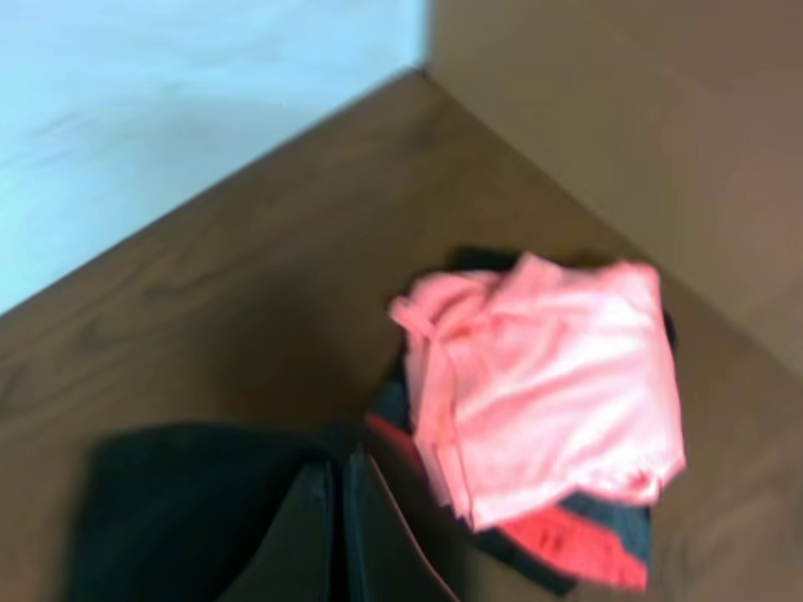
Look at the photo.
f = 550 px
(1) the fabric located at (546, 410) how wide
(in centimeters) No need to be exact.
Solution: 20 cm
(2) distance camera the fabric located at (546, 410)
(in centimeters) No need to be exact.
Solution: 39 cm
